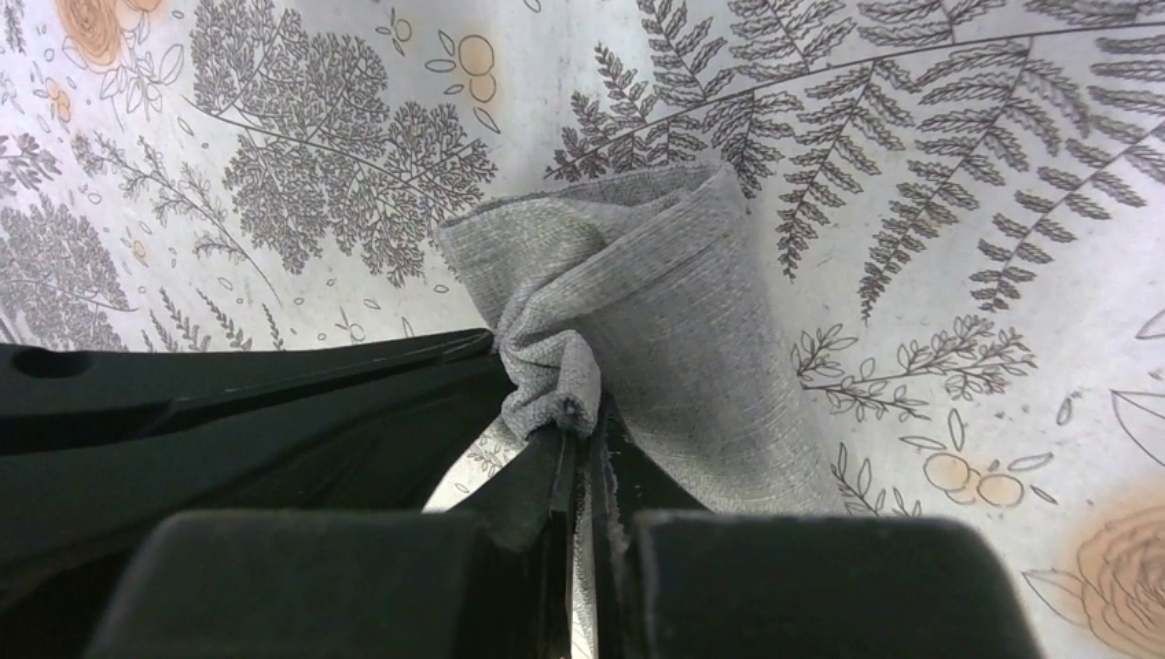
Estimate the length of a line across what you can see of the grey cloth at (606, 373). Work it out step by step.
Physical size ≈ 6.1 cm
Edges: (505, 404), (772, 325)
Size in pixels = √((772 - 505)² + (404 - 325)²) = 278 px
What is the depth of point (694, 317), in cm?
12.5
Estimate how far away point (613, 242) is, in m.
0.119
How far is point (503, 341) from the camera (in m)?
0.129
